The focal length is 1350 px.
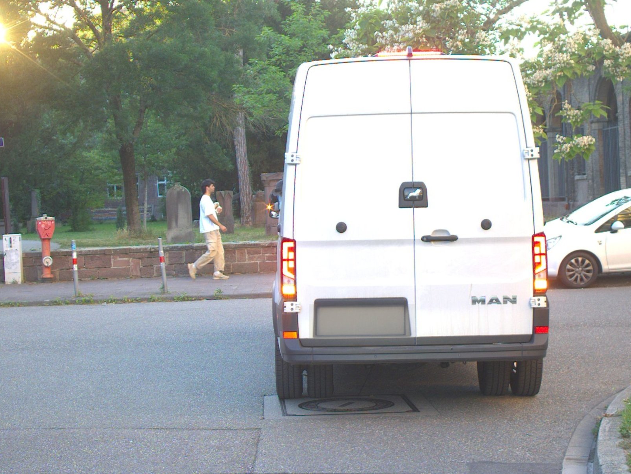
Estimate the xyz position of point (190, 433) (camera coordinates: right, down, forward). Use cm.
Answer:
(-86, 134, 925)

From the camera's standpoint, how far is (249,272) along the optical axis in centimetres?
2581

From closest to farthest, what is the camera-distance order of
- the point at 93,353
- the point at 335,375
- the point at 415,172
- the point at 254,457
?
1. the point at 254,457
2. the point at 415,172
3. the point at 335,375
4. the point at 93,353

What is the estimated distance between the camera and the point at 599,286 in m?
21.9

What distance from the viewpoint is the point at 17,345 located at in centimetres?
1536

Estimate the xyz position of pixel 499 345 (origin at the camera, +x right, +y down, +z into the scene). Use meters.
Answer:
(1.28, 0.75, 9.39)

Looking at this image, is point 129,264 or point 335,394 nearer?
point 335,394

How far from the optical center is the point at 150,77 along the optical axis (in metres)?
40.2

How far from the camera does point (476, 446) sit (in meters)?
8.71

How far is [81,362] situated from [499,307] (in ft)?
18.2

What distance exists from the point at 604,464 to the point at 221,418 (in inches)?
116

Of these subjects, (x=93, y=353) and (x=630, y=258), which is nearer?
(x=93, y=353)

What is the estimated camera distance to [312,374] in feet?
31.6

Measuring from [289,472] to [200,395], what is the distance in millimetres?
2973

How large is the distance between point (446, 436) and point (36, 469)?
2728 millimetres

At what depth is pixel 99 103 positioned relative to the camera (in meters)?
41.7

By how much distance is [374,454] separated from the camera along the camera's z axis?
8414mm

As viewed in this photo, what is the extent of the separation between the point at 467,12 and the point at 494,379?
43.8 ft

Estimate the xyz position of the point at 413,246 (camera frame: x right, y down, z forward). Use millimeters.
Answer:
(681, 64, 9360)

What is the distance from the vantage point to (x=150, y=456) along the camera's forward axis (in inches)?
328

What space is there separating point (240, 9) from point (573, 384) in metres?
33.5

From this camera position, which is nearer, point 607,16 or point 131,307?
point 131,307

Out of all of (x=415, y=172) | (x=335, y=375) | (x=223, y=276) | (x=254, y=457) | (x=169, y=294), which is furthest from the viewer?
(x=223, y=276)
